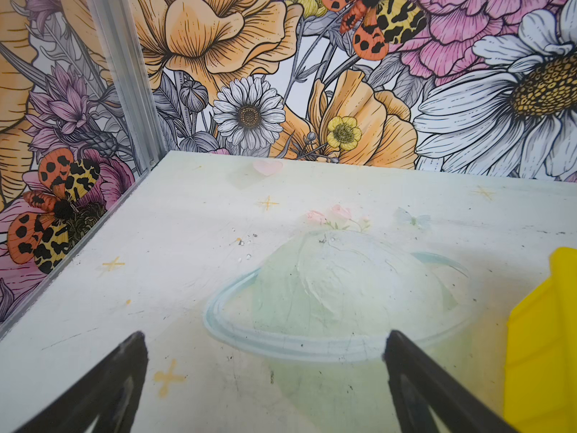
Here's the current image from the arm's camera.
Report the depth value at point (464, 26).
32.6 cm
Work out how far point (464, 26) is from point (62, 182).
55.2 cm
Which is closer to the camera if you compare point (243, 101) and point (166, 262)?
point (166, 262)
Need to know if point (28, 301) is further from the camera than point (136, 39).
nope
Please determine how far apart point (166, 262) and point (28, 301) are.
14.5 cm
